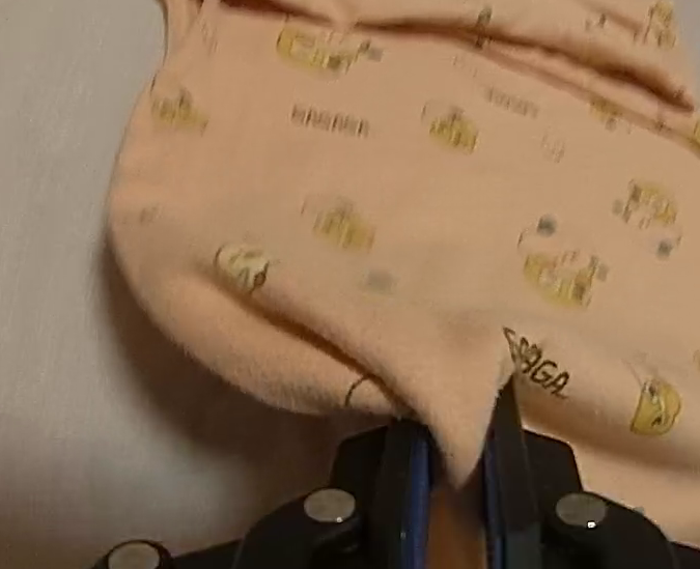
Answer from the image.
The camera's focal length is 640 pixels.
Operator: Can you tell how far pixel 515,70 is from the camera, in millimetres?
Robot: It's roughly 310 mm from the lens.
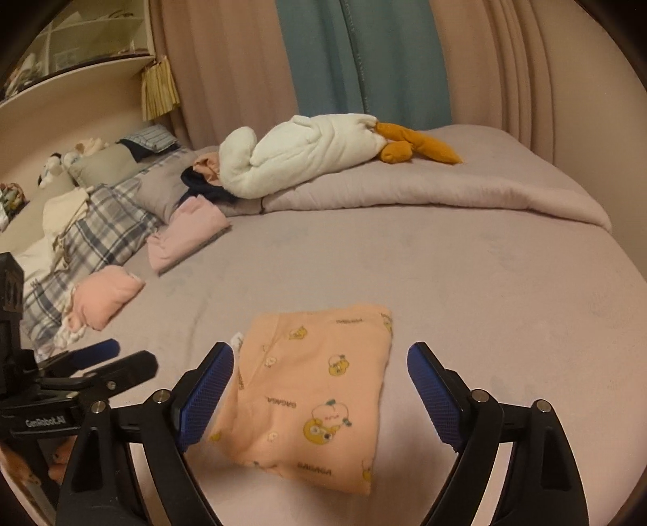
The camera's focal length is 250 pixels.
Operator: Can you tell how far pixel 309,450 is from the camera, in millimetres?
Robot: It's roughly 196 mm from the lens.
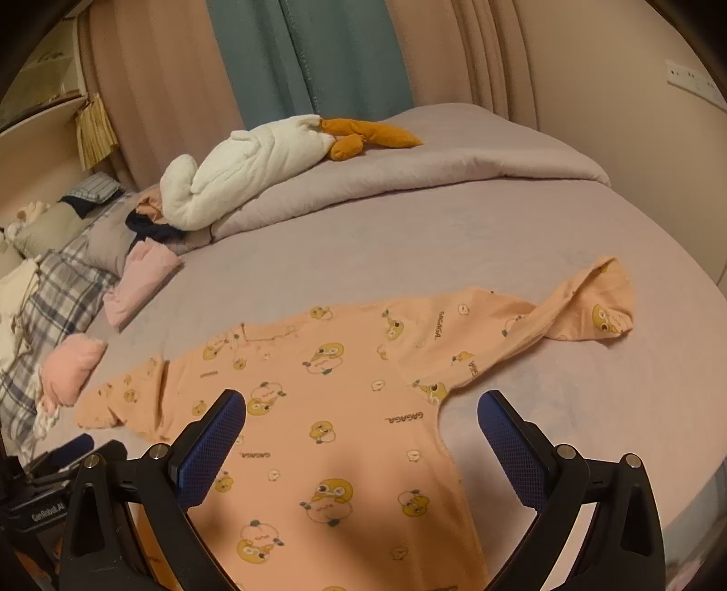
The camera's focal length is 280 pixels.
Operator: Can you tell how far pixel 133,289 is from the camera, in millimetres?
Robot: It's roughly 518 mm from the lens.
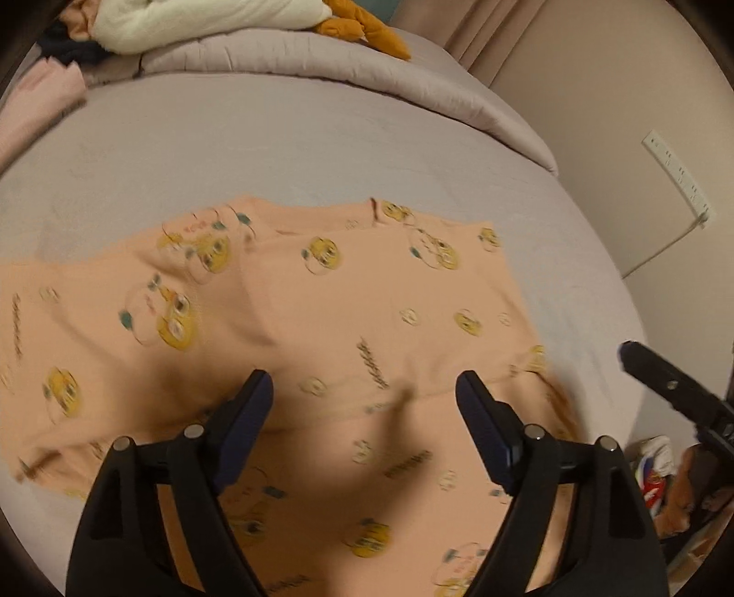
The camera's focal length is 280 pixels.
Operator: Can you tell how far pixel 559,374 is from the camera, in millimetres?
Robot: It's roughly 230 mm from the lens.
